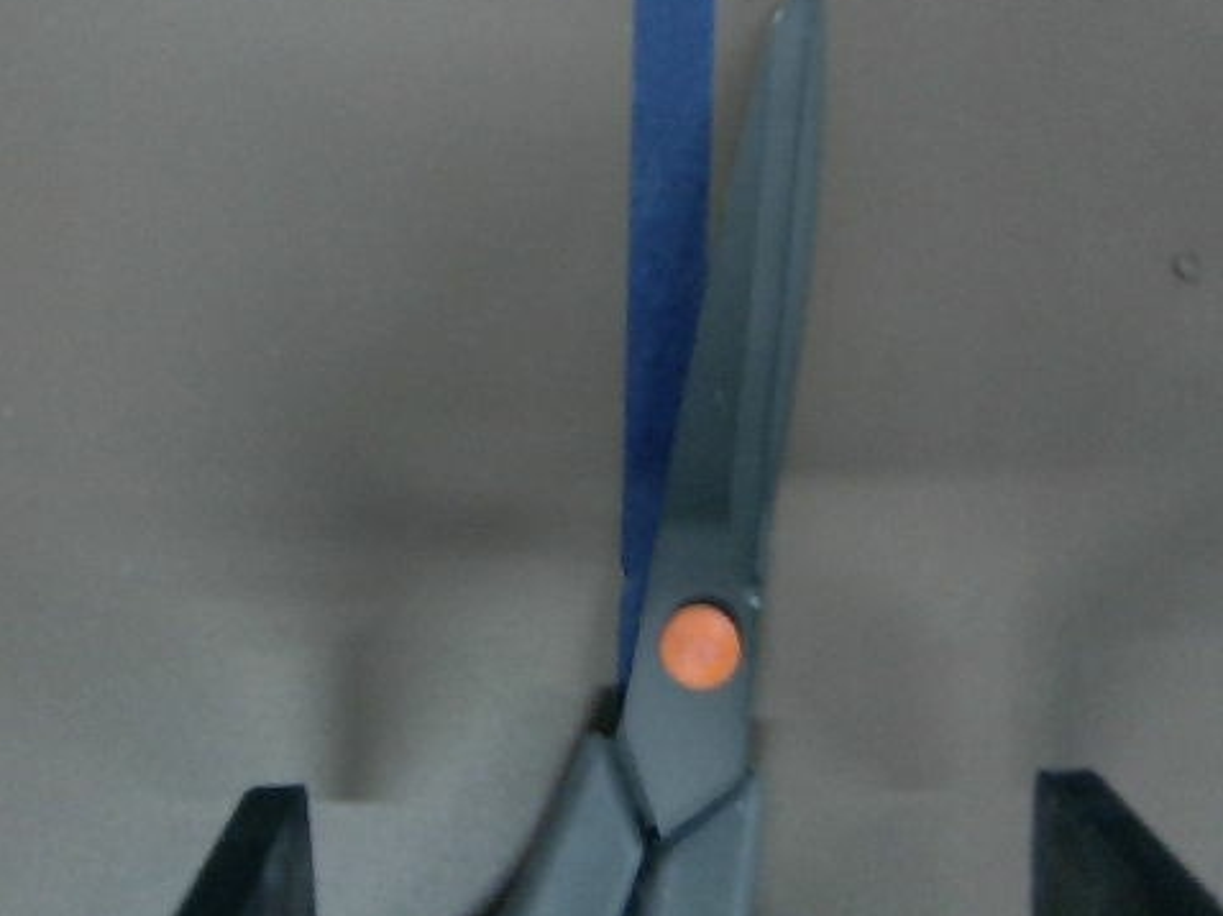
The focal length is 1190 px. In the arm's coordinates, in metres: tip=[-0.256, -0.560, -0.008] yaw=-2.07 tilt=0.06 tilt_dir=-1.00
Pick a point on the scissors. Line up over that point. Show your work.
Scissors: pixel (738, 397)
Spot straight below the gripper: (664, 802)
Offset right in the picture ≈ 0.009 m
Offset up in the picture ≈ 0.055 m
Picture right, in the arm's axes = (cos(yaw), sin(yaw)) = (cos(-2.07), sin(-2.07)) = (-0.479, -0.878)
Picture up, in the arm's axes = (-sin(yaw), cos(yaw)) = (0.878, -0.479)
Move = offset right * picture right + offset up * picture up = 0.009 * (-0.479, -0.878) + 0.055 * (0.878, -0.479) = (0.044, -0.034) m
Target = tip + move = (-0.256, -0.560) + (0.044, -0.034) = (-0.212, -0.594) m
Distance to move = sqrt(0.044^2 + (-0.034)^2) = 0.056 m
Lined up to begin with (within 0.02 m)? 0.056 >= 0.02, so no
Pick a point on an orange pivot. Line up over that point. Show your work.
Orange pivot: pixel (697, 646)
Spot straight below the gripper: (664, 802)
Offset right in the picture ≈ 0.003 m
Offset up in the picture ≈ 0.026 m
Picture right, in the arm's axes = (cos(yaw), sin(yaw)) = (cos(-2.07), sin(-2.07)) = (-0.479, -0.878)
Picture up, in the arm's axes = (-sin(yaw), cos(yaw)) = (0.878, -0.479)
Move = offset right * picture right + offset up * picture up = 0.003 * (-0.479, -0.878) + 0.026 * (0.878, -0.479) = (0.021, -0.015) m
Target = tip + move = (-0.256, -0.560) + (0.021, -0.015) = (-0.235, -0.575) m
Distance to move = sqrt(0.021^2 + (-0.015)^2) = 0.026 m
Lined up to begin with (within 0.02 m)? 0.026 >= 0.02, so no
